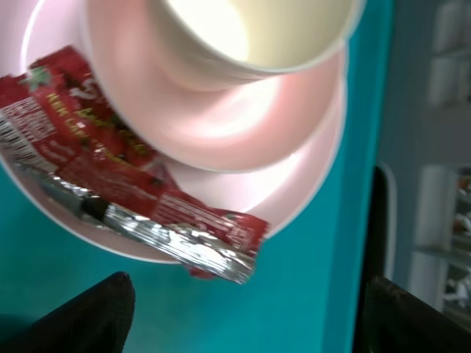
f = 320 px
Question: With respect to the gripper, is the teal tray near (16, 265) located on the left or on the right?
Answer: left

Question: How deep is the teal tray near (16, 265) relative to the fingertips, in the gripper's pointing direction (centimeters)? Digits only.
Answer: 4.9

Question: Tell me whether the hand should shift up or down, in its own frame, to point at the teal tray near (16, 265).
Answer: down

